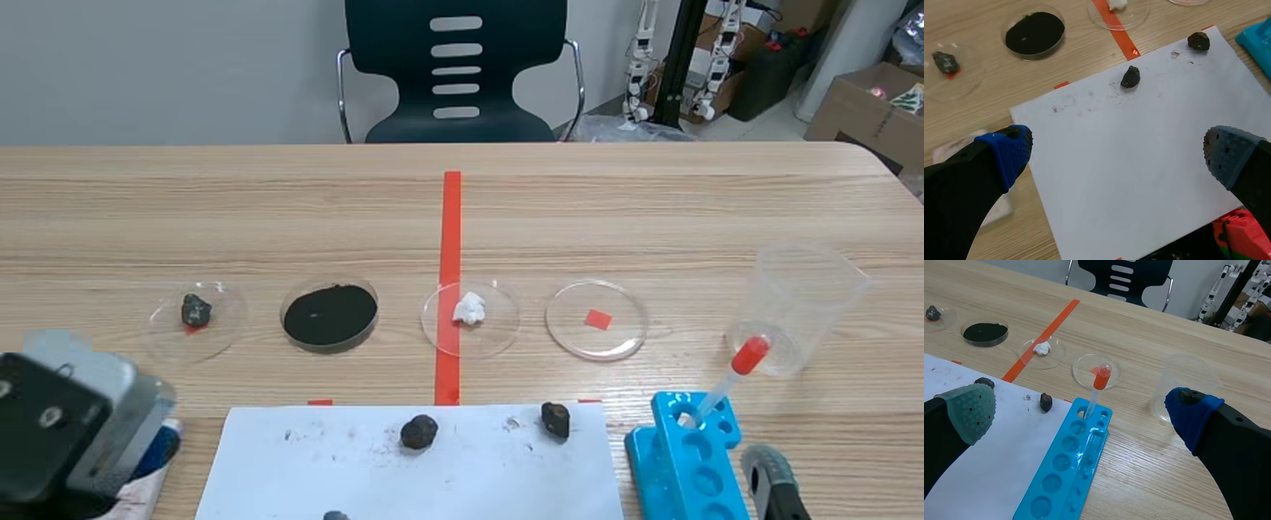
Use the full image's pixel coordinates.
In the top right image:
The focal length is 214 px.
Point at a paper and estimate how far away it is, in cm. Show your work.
Pixel: (1141, 173)
Edge pixels: (1120, 64), (1188, 233)
Size in pixels = √((1188 - 1120)² + (233 - 64)²) = 182 px
Real size ≈ 21.1 cm
Depth = focal length × real size / size in pixels = 214 × 21.1 / 182 = 24.8 cm
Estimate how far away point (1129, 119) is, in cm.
25.5
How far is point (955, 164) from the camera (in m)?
0.065
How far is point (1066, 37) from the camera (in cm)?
29.7
